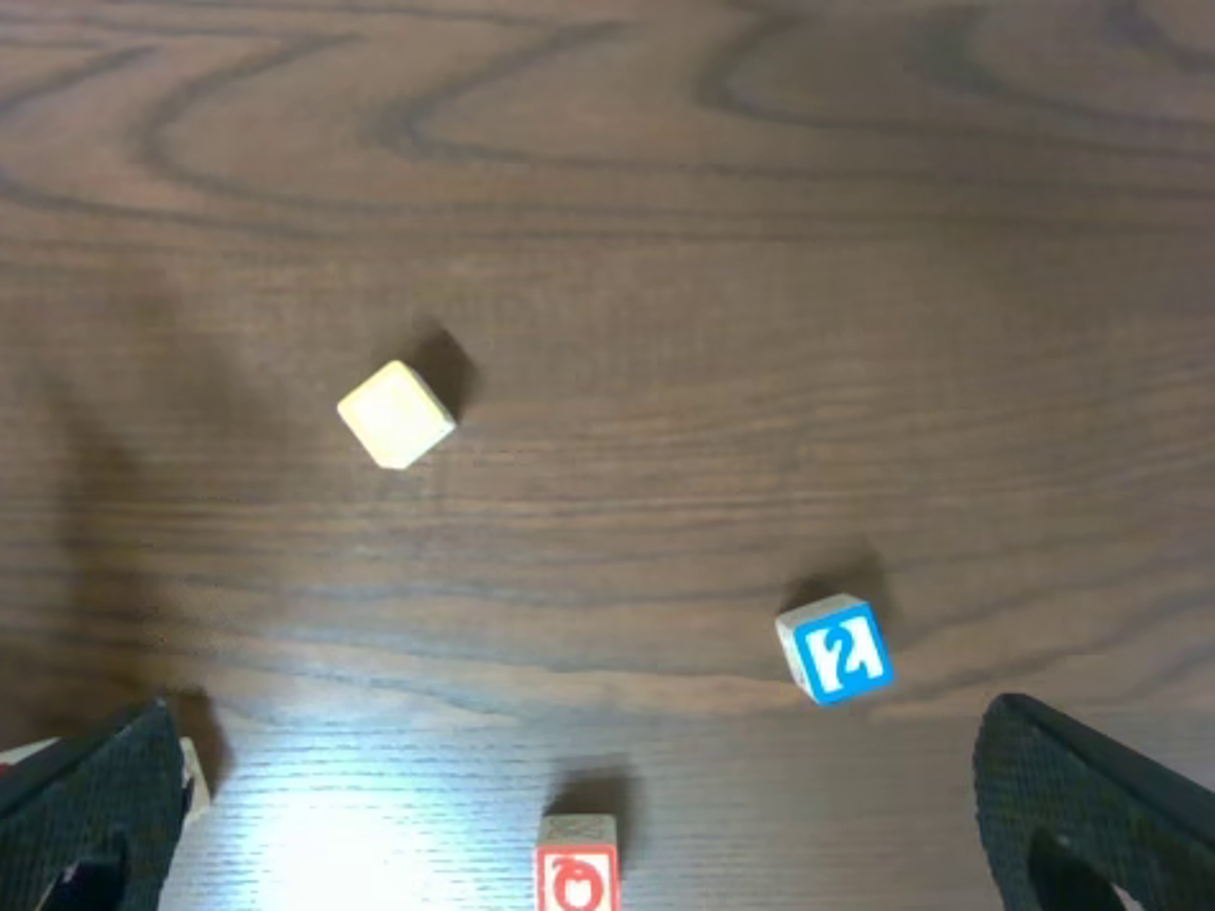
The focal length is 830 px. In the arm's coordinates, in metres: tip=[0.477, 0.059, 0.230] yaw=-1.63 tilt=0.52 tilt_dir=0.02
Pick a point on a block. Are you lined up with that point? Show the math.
Block: at (827, 630)
Where the gripper would land: (595, 600)
Error right in the image ≈ 0.084 m
Error up in the image ≈ -0.007 m
Image right, in the arm's axes = (cos(yaw), sin(yaw)) = (cos(-1.63), sin(-1.63)) = (-0.059, -0.998)
Image up, in the arm's axes = (-sin(yaw), cos(yaw)) = (0.998, -0.059)
Move = error right × image right + error up × image up = 0.084 × (-0.059, -0.998) + (-0.007) × (0.998, -0.059) = (-0.012, -0.083) m
Goal = tip + move = (0.477, 0.059) + (-0.012, -0.083) = (0.465, -0.024) m
Distance to move = √((-0.012)² + (-0.083)²) = 0.084 m
Lined up (within 0.02 m)? 0.084 ≥ 0.02, so no
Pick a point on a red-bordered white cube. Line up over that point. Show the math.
Red-bordered white cube: at (579, 861)
Where the gripper would land: (595, 600)
Error right in the image ≈ -0.006 m
Error up in the image ≈ -0.090 m
Image right, in the arm's axes = (cos(yaw), sin(yaw)) = (cos(-1.63), sin(-1.63)) = (-0.059, -0.998)
Image up, in the arm's axes = (-sin(yaw), cos(yaw)) = (0.998, -0.059)
Move = error right × image right + error up × image up = -0.006 × (-0.059, -0.998) + (-0.090) × (0.998, -0.059) = (-0.089, 0.011) m
Goal = tip + move = (0.477, 0.059) + (-0.089, 0.011) = (0.388, 0.070) m
Distance to move = √((-0.089)² + 0.011²) = 0.090 m
Lined up to begin with (within 0.02 m)? 0.090 ≥ 0.02, so no
